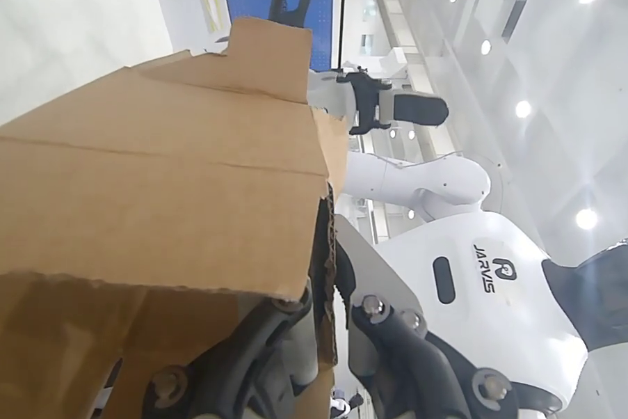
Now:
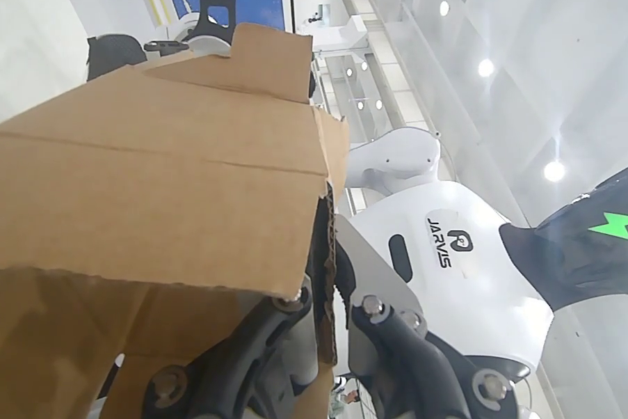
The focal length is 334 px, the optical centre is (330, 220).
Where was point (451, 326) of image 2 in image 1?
[486, 349]
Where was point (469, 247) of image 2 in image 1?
[512, 276]
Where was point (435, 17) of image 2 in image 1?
[476, 55]
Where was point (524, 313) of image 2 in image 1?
[560, 348]
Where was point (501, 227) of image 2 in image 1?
[543, 262]
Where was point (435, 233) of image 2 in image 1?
[481, 259]
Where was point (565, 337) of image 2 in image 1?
[584, 394]
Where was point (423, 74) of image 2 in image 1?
[459, 108]
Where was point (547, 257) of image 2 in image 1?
[586, 296]
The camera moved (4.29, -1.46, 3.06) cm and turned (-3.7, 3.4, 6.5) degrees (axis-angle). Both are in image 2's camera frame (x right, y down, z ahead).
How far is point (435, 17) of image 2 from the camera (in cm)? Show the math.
In image 1: (476, 55)
Lens distortion: small
Corrected for the turn = (476, 55) rotated by (3.7, -3.4, -6.5) degrees = (437, 17)
Parallax in x = 437 - 435 = 2 px, too small to triangulate
Depth by eye ≈ 560.5 cm
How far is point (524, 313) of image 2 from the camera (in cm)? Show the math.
In image 1: (560, 348)
Lens distortion: too large to triangulate
Depth by eye ≈ 41.7 cm
